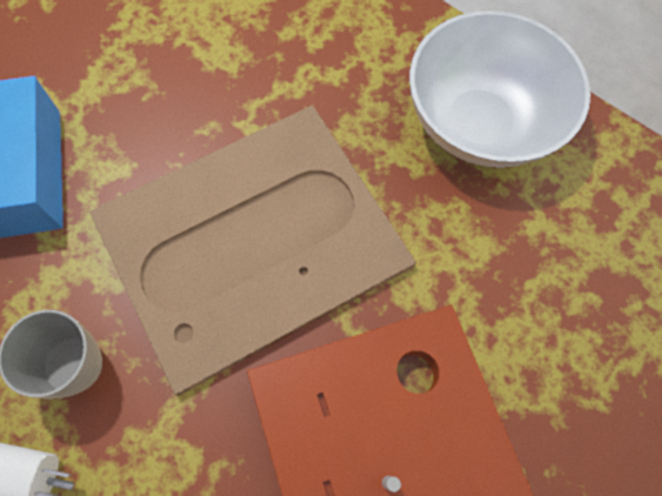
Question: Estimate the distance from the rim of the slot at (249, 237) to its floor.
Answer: approximately 0.5cm

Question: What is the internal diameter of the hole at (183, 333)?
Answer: approximately 1.3cm

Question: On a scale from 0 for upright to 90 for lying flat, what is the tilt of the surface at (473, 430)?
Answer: approximately 90 degrees

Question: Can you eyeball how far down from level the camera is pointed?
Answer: approximately 70 degrees

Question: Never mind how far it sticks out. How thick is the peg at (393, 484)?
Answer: approximately 0.8cm

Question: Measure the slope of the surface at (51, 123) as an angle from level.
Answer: approximately 90 degrees

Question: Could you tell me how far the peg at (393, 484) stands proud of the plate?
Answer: approximately 2.1cm

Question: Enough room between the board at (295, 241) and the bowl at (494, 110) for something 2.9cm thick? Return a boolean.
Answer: true

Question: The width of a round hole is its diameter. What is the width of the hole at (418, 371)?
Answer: approximately 2.7cm

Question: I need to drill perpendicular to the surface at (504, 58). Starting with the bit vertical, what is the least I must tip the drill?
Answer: approximately 51 degrees

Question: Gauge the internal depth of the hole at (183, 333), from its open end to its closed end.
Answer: approximately 0.5cm

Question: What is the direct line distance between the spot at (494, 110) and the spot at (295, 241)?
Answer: approximately 19.0cm

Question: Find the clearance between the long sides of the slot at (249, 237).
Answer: approximately 5.4cm

